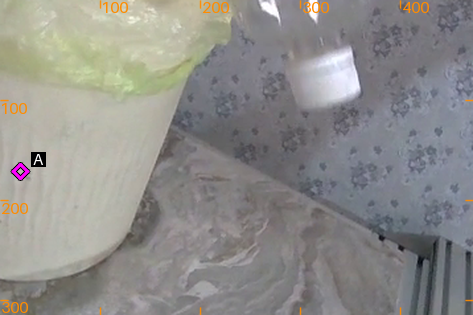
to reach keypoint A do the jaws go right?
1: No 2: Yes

1

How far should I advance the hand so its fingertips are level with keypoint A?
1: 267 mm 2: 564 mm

1

